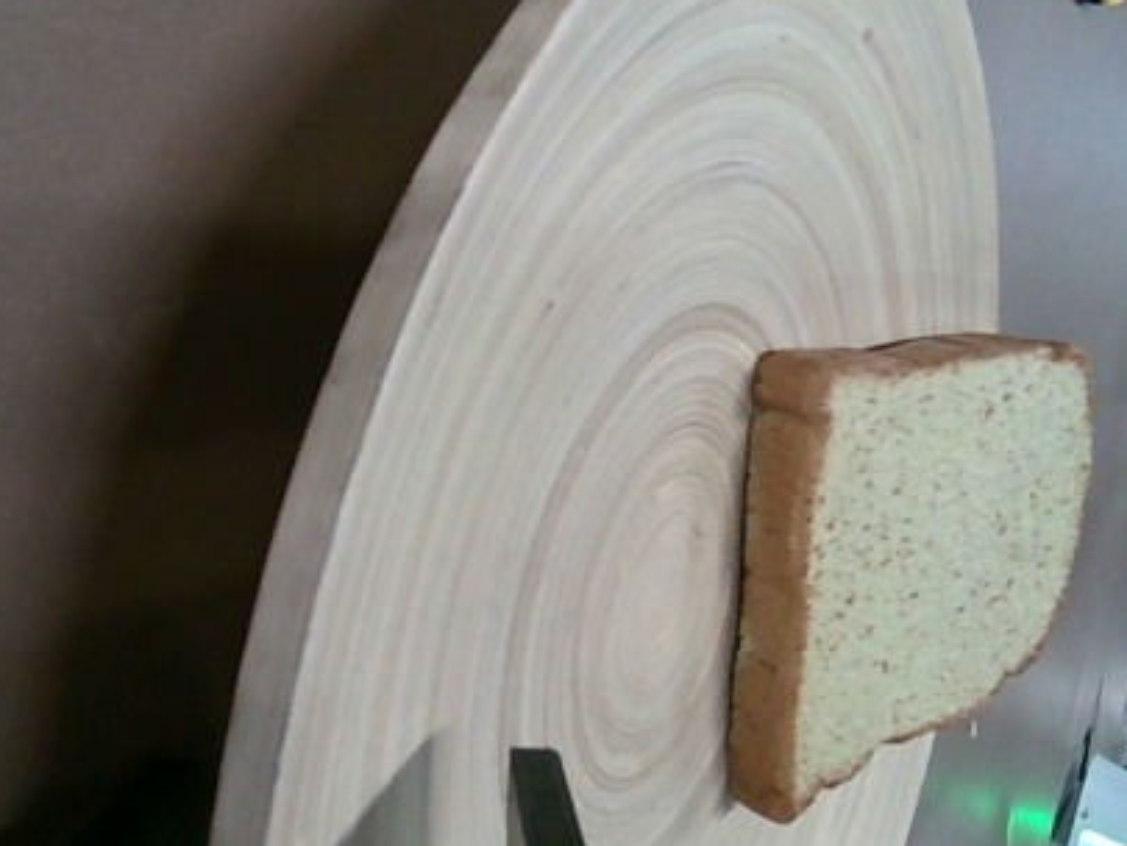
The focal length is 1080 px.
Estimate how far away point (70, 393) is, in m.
0.126
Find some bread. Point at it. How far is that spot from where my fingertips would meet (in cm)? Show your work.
Where the fingertips would meet: pixel (347, 804), depth: about 16.4 cm
Bread: pixel (916, 468), depth: about 26.7 cm
Forward = object depth - fingertip depth = 26.7 - 16.4 = 10.3 cm
Right of the fingertips: about 13.5 cm
Down from the fingertips: about -4.4 cm
Straight-line distance = sqrt(forward^2 + right^2 + down^2) = sqrt(10.3^2 + 13.5^2 + (-4.4)^2) = 17.5 cm
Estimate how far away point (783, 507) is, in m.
0.247
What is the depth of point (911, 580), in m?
0.275
